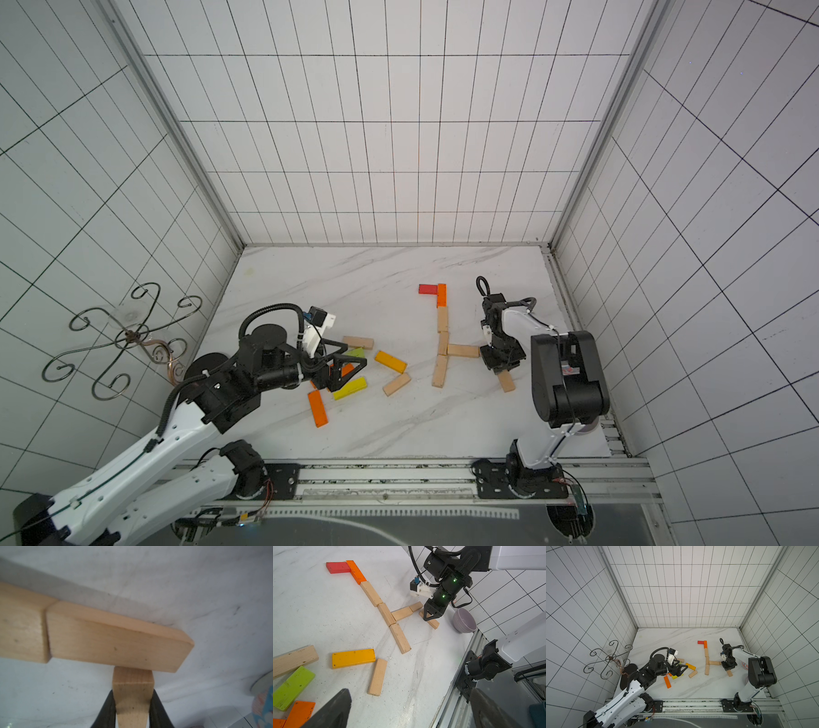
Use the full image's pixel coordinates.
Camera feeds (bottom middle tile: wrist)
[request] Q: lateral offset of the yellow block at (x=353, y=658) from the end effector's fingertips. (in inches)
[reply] left by 4.7 in
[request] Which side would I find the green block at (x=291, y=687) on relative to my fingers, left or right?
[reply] left
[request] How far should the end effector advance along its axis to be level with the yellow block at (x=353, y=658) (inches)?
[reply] approximately 6.1 in
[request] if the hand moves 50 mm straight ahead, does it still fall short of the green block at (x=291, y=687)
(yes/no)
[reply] yes
